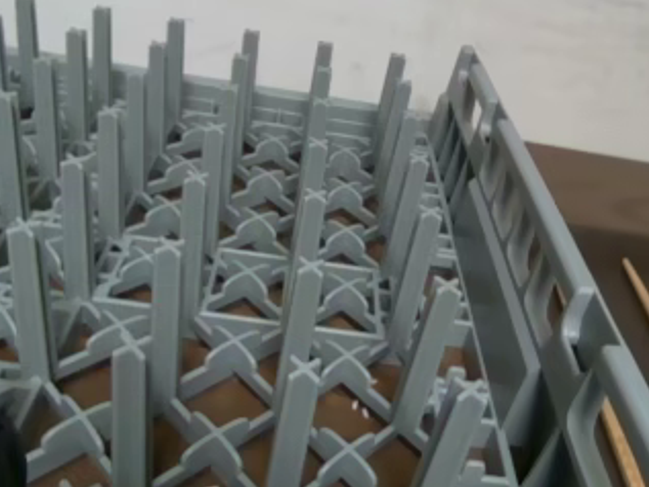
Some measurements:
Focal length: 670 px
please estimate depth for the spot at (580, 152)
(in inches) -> 24.2 in
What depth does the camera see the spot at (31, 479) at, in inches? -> 10.0 in
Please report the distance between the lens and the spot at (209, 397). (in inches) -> 12.0 in
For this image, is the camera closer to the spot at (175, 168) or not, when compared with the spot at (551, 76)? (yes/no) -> yes
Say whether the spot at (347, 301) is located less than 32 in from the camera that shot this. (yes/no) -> yes
